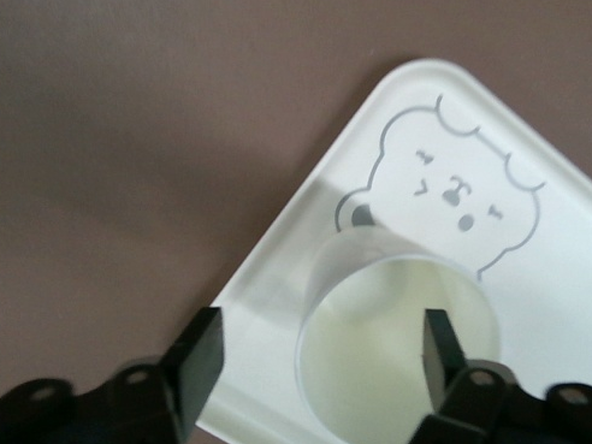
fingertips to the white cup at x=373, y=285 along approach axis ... 3.1 inches
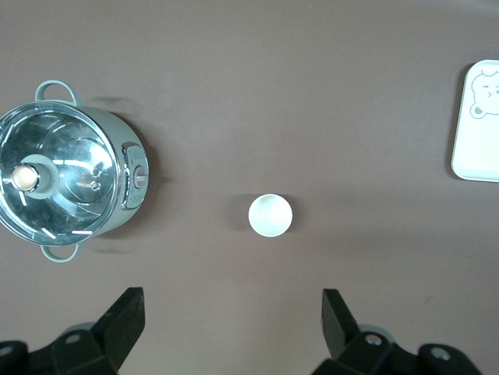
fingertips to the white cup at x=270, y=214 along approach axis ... 14.7 inches
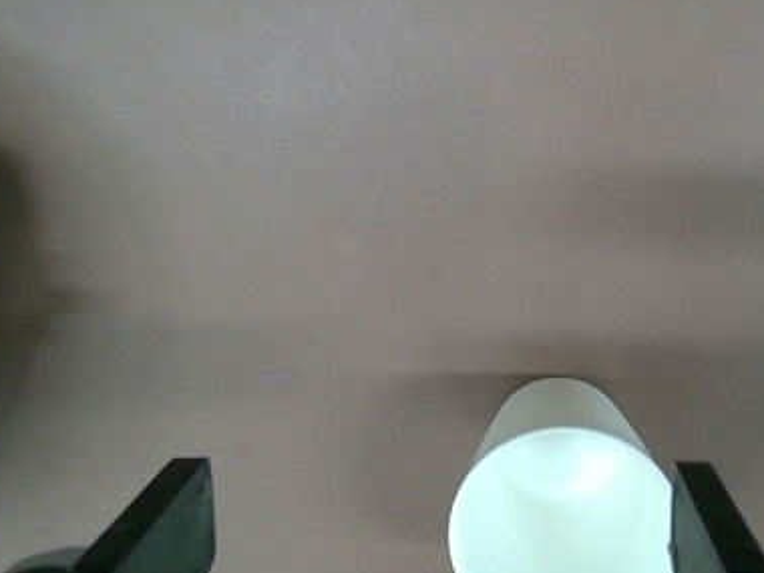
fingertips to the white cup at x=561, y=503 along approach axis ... 6.3 inches
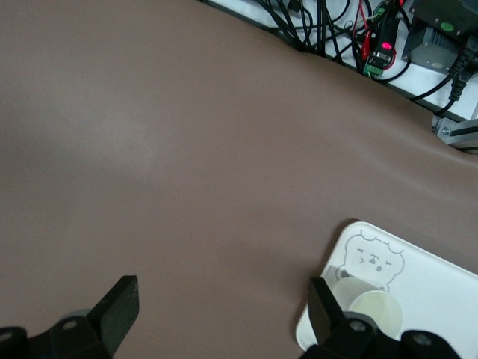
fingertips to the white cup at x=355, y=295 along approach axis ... 8.2 inches
